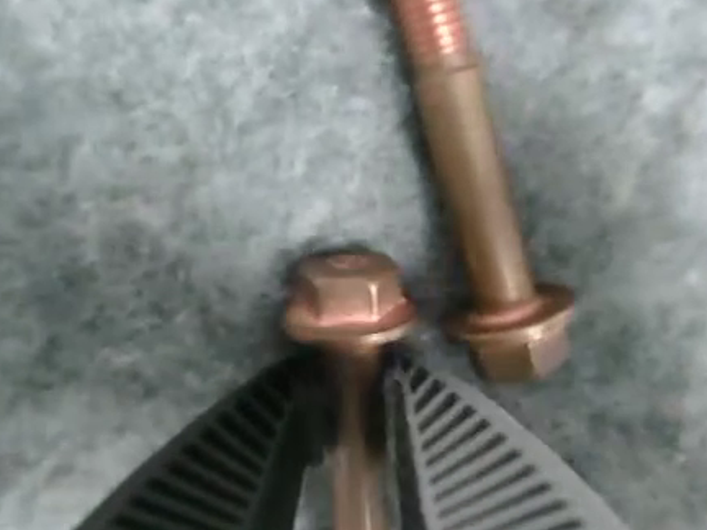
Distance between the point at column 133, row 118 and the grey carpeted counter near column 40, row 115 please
0.6in
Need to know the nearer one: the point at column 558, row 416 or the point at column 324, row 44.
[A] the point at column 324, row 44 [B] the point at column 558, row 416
A
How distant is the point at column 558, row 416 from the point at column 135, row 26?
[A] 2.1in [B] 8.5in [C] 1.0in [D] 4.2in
D
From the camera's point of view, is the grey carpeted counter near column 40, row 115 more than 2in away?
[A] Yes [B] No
A
